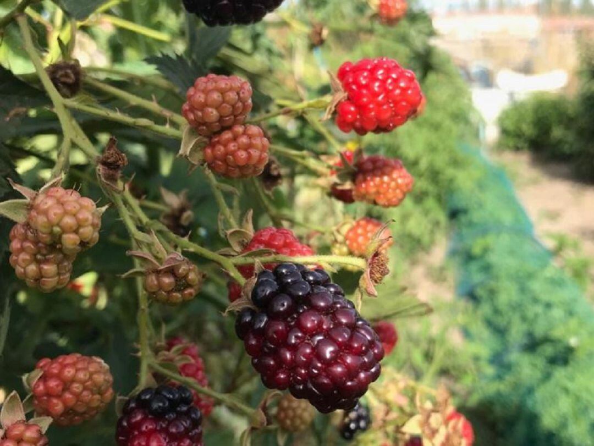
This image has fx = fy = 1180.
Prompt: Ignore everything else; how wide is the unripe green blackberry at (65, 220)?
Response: 1.3 centimetres.

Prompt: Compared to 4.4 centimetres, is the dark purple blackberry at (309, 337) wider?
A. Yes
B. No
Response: B

